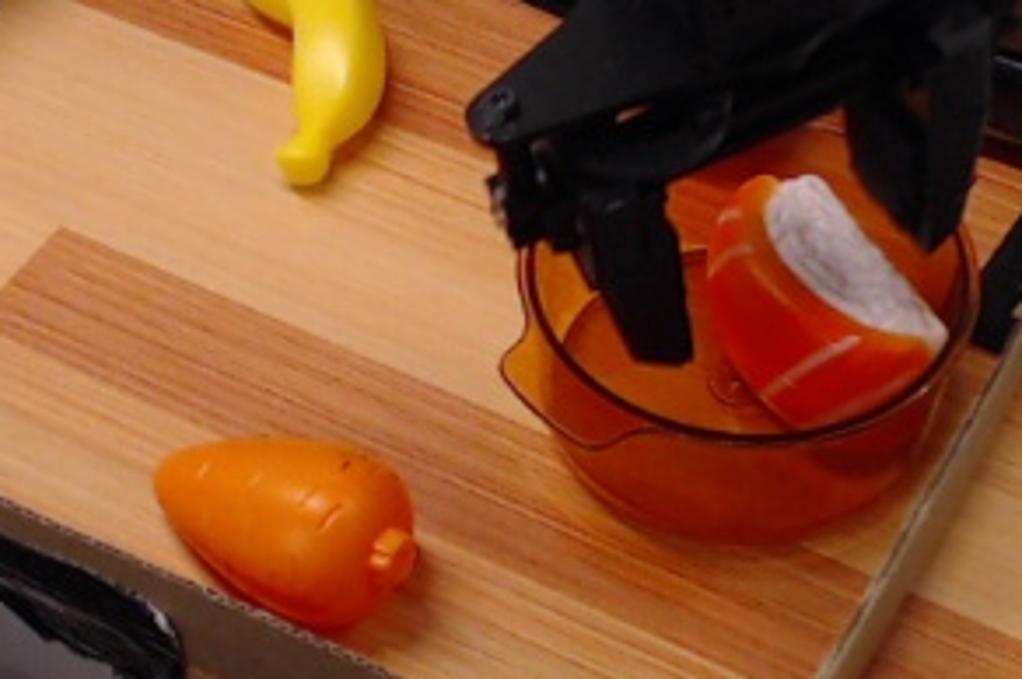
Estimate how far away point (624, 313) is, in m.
0.374
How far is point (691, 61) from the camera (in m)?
0.350
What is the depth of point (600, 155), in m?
0.357
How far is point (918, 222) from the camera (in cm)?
40.2
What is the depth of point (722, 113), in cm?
36.6
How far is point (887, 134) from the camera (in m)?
0.398
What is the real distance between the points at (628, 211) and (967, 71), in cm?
6.7
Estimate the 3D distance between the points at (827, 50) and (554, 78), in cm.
5.3
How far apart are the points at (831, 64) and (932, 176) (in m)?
0.033
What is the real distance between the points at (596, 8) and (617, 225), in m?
0.038
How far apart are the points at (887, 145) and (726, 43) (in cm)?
6.7
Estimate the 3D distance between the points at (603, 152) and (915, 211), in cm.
7.5
